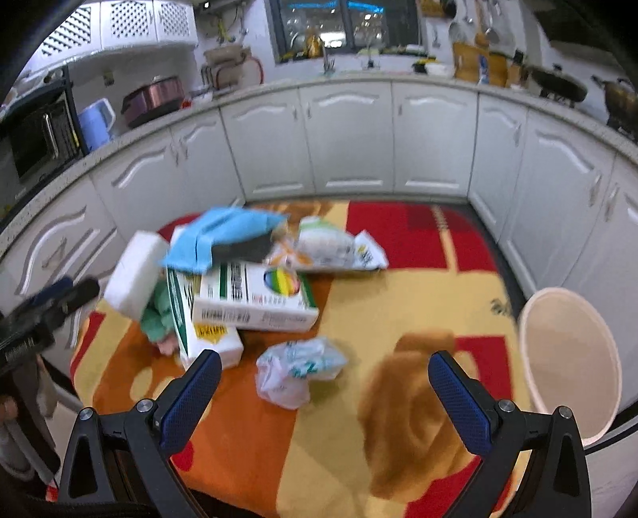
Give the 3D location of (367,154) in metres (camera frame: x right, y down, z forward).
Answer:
(0.246, -0.694, 1.174)

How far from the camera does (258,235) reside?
21.1 cm

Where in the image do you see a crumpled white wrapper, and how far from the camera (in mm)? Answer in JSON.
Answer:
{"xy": [295, 369], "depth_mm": 157}

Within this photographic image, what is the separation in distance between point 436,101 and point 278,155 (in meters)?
0.902

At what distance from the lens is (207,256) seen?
0.548ft

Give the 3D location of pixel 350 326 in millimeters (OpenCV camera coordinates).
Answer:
(26, 38, 212)

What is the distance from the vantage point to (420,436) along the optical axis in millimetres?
137

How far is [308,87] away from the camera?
92.9cm

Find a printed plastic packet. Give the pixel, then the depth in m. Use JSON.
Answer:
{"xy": [331, 247], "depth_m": 0.226}

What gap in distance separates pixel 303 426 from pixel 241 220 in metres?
0.174

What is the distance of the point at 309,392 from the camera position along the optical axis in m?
0.161

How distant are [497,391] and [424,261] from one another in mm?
156

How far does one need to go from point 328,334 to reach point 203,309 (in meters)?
0.106

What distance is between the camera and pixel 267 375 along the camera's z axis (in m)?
0.162

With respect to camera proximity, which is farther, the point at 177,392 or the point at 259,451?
the point at 259,451

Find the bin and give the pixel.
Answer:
[570,359]

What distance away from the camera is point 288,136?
3.749 ft

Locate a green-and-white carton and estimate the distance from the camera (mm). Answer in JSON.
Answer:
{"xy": [207, 339], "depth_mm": 170}

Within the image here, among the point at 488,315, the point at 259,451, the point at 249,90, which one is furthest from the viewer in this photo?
the point at 249,90

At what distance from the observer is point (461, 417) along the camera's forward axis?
7.1cm
